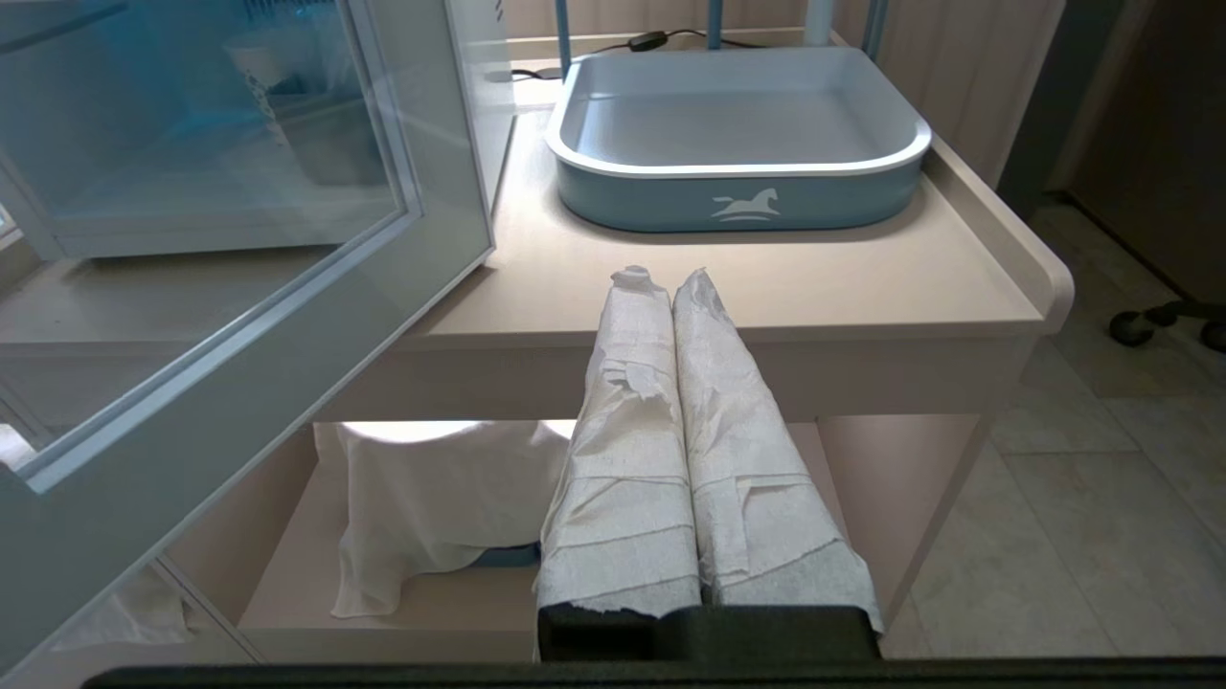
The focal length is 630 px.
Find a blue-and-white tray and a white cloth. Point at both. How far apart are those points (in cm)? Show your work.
Blue-and-white tray: pixel (734, 144), depth ≈ 68.9 cm
White cloth: pixel (431, 516), depth ≈ 76.8 cm
Gap in the image plane ≈ 56.3 cm
Depth gap = 76.8 - 68.9 = 7.9 cm
Straight-line distance = sqrt(gap in the image plane^2 + depth gap^2) = sqrt(56.3^2 + 7.9^2) = 56.9 cm
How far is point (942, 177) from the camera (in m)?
0.565
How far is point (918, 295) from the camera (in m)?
0.462
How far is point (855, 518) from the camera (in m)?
0.842
